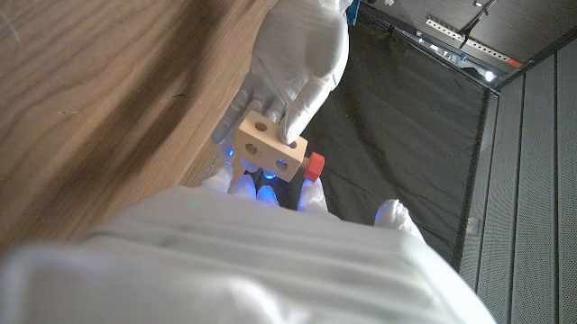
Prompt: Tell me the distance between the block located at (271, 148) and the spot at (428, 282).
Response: approx. 14.6 centimeters

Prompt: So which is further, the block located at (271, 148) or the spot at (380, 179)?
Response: the spot at (380, 179)

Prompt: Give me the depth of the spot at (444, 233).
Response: approx. 74.1 centimeters

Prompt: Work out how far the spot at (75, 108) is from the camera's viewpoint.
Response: approx. 16.1 centimeters

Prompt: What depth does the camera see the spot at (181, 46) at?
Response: approx. 23.2 centimeters

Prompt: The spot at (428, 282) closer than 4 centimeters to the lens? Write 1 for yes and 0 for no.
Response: 0

